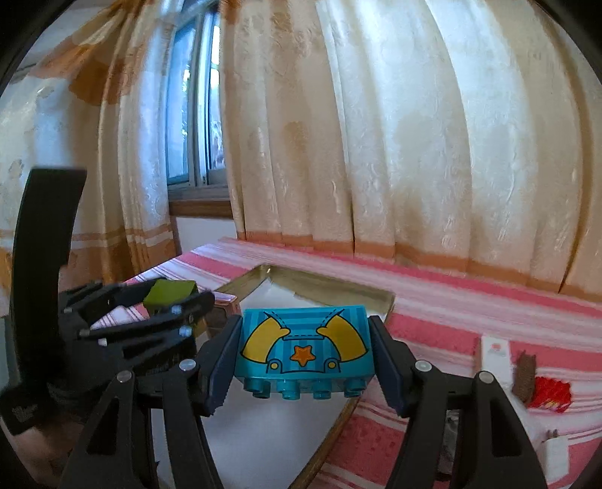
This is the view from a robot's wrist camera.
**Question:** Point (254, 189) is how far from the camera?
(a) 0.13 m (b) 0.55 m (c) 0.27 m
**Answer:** b

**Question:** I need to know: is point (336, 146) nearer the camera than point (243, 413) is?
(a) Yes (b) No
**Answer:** b

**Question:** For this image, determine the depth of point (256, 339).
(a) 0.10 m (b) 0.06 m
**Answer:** a

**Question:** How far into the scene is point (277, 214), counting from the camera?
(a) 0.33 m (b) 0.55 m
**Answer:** b

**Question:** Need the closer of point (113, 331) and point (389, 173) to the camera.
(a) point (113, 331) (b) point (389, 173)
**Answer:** a

